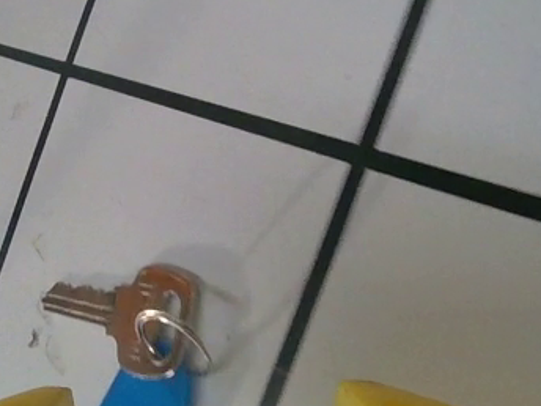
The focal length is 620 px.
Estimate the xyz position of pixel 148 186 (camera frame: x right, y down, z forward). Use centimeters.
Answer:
(-3.0, -0.4, 15.0)

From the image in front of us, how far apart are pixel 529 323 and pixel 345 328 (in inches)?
1.21

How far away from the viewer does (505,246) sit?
0.10 m

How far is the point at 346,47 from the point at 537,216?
0.05 m

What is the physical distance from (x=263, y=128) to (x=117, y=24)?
62 millimetres

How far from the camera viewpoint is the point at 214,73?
145 mm

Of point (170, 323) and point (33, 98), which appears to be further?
point (33, 98)

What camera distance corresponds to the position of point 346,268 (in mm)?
119

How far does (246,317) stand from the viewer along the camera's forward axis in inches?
5.07

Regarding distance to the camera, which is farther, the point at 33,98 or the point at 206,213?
the point at 33,98

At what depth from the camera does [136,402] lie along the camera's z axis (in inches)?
5.31

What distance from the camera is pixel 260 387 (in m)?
0.12

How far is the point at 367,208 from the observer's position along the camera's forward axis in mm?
119

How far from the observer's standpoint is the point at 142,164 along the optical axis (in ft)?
0.50

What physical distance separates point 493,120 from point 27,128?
5.25 inches

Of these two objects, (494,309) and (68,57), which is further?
(68,57)

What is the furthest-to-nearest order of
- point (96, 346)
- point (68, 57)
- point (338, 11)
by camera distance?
1. point (68, 57)
2. point (96, 346)
3. point (338, 11)

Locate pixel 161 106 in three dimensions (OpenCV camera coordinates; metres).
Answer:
(-0.027, -0.024, 0.152)

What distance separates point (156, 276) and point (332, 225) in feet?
0.14

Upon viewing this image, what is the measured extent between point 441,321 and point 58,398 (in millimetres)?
63

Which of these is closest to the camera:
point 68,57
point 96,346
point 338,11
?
point 338,11

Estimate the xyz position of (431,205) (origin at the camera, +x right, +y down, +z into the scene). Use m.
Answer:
(0.028, 0.000, 0.112)

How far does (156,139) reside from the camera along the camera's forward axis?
151 millimetres
